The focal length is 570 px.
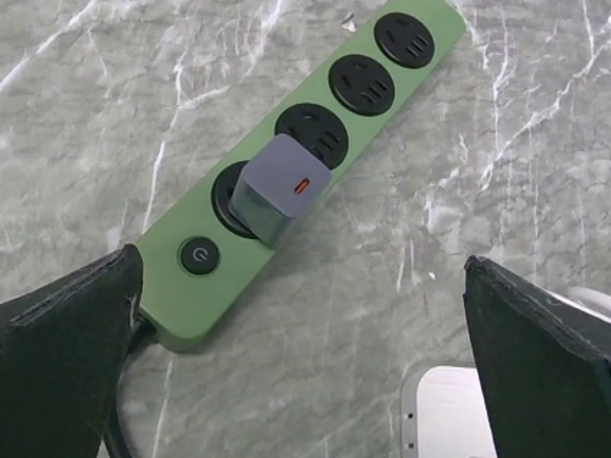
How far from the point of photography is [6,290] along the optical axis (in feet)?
0.769

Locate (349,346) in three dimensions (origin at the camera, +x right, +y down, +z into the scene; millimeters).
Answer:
(21, 56, 271)

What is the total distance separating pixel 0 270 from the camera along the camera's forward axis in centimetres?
23.6

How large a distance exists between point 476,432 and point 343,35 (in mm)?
230

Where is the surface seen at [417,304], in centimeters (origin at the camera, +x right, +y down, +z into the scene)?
(5.7, 3.8, 28.9)

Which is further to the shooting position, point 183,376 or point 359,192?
point 359,192

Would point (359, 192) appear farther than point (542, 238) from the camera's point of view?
No

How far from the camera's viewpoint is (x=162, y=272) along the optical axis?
22.6cm

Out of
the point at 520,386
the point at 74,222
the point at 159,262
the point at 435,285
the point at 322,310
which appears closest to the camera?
the point at 520,386

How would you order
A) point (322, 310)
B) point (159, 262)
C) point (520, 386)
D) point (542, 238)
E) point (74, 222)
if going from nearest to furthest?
1. point (520, 386)
2. point (159, 262)
3. point (74, 222)
4. point (322, 310)
5. point (542, 238)

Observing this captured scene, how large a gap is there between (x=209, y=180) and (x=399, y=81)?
4.73 inches

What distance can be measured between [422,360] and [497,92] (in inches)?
7.27

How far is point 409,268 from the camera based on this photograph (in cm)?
29.4

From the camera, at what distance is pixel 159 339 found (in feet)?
0.779

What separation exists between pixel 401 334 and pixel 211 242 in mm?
108

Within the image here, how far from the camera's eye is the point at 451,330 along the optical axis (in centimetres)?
29.0

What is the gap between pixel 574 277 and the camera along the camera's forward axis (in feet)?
1.069

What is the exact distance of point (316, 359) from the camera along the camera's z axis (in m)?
0.264

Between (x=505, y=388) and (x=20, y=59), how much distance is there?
260 millimetres

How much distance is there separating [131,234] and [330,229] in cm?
9.6

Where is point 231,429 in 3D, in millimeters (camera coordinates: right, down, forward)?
(-31, 84, 243)

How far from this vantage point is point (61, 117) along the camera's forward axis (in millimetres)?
265
